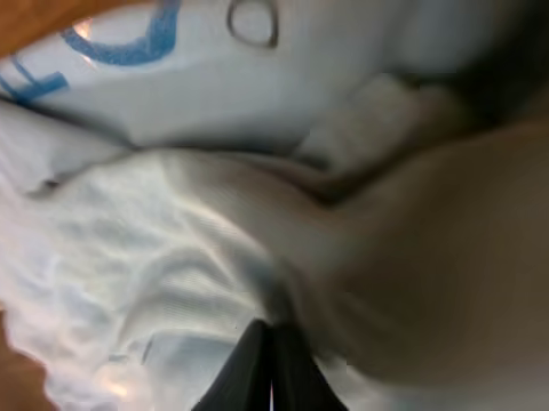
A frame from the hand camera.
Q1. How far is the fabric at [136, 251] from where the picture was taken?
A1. Around 5.7 inches.

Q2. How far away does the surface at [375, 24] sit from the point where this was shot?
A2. About 3.4 inches.

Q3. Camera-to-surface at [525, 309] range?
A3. That's 3.4 inches.

